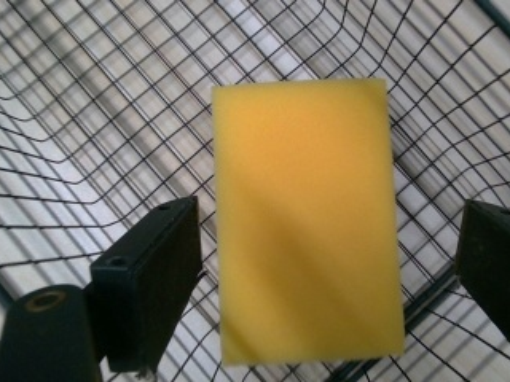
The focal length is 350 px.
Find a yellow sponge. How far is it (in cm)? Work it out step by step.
Pixel: (308, 249)
Edges: (299, 81), (313, 358)
Size in pixels = sqrt((313 - 299)^2 + (358 - 81)^2) = 277 px
Actual size: about 10.5 cm
Depth = focal length * actual size / size in pixels = 350 * 10.5 / 277 = 13.3 cm
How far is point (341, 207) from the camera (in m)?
0.132
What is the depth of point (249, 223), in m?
0.131
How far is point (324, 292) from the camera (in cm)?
12.9
